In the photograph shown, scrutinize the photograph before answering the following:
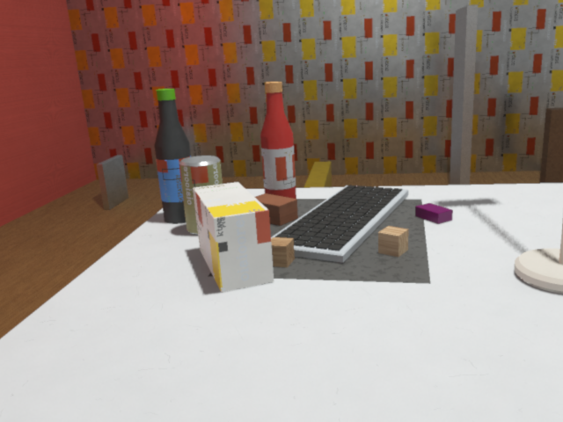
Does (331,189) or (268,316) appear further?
(331,189)

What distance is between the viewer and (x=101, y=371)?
0.508 metres

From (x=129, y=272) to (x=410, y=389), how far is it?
438mm

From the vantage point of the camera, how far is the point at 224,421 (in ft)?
1.396

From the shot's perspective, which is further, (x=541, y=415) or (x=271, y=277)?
(x=271, y=277)

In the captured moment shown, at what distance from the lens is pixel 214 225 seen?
631 mm

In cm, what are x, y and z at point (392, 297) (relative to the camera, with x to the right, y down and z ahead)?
(13.1, 10.2, 61.2)

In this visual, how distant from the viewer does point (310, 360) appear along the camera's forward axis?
499 mm

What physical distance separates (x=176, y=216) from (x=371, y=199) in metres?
0.352

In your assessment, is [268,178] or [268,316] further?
[268,178]

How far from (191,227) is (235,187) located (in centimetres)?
14.5

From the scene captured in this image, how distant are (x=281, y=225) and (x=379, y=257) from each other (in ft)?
0.703

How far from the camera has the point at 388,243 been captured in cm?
73.2

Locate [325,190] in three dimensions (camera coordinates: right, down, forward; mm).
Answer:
(93, -43, 1098)

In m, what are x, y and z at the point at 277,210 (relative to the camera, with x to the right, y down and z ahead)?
(-0.007, -0.001, 0.883)

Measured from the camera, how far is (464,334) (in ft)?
1.719

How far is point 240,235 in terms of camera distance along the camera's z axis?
64.3 centimetres

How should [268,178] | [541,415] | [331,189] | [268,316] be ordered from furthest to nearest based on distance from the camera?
[331,189], [268,178], [268,316], [541,415]

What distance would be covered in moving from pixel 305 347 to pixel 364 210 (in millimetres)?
409

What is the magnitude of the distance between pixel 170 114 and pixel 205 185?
15.0cm

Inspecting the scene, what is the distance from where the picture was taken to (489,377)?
0.454m

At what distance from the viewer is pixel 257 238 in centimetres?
65.1

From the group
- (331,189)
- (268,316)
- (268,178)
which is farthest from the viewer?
(331,189)
